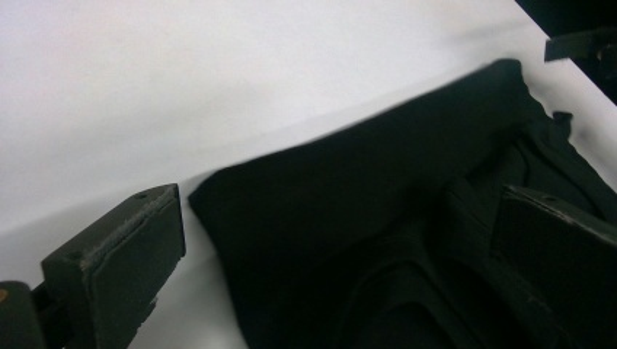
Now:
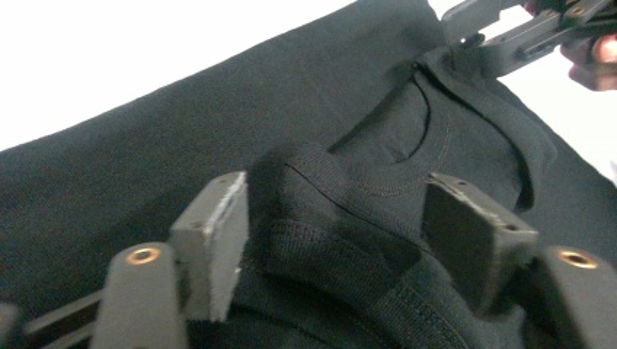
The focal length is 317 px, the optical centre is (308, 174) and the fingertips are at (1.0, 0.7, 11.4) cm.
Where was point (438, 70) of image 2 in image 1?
[537, 140]
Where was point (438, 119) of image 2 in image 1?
[533, 179]
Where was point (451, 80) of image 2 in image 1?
[547, 149]
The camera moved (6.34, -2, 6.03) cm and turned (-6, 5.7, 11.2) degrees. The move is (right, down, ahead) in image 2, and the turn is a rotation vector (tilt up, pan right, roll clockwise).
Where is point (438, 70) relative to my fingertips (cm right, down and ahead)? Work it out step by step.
Same point in image 1: (537, 140)
Lens distortion: small
Corrected for the turn = (537, 140) rotated by (6, -5.7, -11.2) degrees = (483, 70)
Disparity in x = 483 - 438 = 45 px
Pixels from centre = 483 - 308 = 175 px
Depth = (focal length * move right - pixels from centre * move ahead) / disparity = (317 * 6.34 - 175 * 6.03) / 45 = (2009.78 - 1055.25) / 45 = 954.53 / 45 = 21.2 cm
Right of the camera = (x - centre x) * depth / focal length = (438 - 308) * 21.2 / 317 = 8.7 cm
Down from the camera = (y - centre y) * depth / focal length = (70 - 174) * 21.2 / 317 = -7.0 cm
From the fingertips = (right, down, depth) - fingertips = (8.7, -7.0, 21.2) - (1.0, 0.7, 11.4) = (7.7, -7.7, 9.8) cm
Between the fingers? no
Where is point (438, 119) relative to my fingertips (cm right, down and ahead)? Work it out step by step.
Same point in image 1: (533, 179)
Lens distortion: small
Corrected for the turn = (533, 179) rotated by (6, -5.7, -11.2) degrees = (485, 108)
Disparity in x = 485 - 438 = 47 px
Pixels from centre = 485 - 308 = 177 px
Depth = (focal length * move right - pixels from centre * move ahead) / disparity = (317 * 6.34 - 177 * 6.03) / 47 = (2009.78 - 1067.31) / 47 = 942.47 / 47 = 20.1 cm
Right of the camera = (x - centre x) * depth / focal length = (438 - 308) * 20.1 / 317 = 8.2 cm
Down from the camera = (y - centre y) * depth / focal length = (119 - 174) * 20.1 / 317 = -3.5 cm
From the fingertips = (right, down, depth) - fingertips = (8.2, -3.5, 20.1) - (1.0, 0.7, 11.4) = (7.2, -4.2, 8.7) cm
Between the fingers? no
